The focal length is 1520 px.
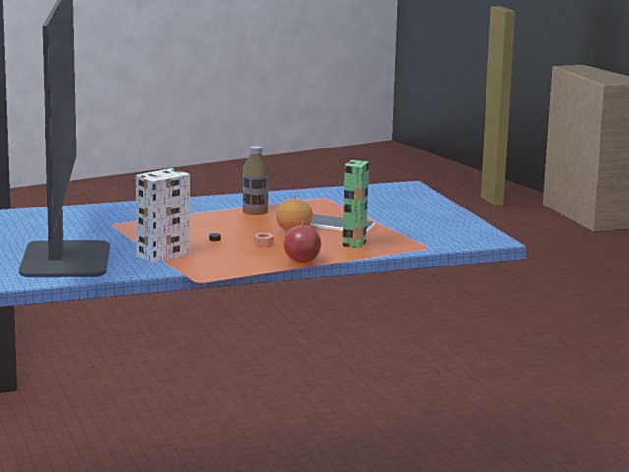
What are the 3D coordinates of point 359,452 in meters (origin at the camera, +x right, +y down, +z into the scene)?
(0.118, 0.573, 4.032)

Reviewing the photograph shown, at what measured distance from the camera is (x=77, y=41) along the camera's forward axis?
6.504 meters

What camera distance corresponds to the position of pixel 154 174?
305.4cm

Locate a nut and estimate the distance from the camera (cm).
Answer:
(263, 240), 316.6 cm

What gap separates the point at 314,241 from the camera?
305.2 cm

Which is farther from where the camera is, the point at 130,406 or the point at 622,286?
the point at 622,286

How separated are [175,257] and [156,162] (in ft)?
12.524

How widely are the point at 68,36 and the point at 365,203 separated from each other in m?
0.696

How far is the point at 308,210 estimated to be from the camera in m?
3.256

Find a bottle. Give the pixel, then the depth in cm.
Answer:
[256, 183], 338.0 cm

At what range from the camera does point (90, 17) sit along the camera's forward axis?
21.356ft

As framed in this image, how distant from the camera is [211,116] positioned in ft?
22.825

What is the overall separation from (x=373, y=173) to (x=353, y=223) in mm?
3735

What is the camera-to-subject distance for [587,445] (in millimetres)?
4107

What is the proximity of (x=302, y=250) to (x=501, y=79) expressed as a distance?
338.0cm

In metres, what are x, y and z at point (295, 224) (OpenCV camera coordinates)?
(-0.041, -0.024, 3.246)

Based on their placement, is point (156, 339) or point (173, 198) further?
point (156, 339)

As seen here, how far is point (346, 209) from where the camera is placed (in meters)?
3.167

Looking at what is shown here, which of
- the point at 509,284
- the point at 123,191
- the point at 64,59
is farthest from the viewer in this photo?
the point at 123,191
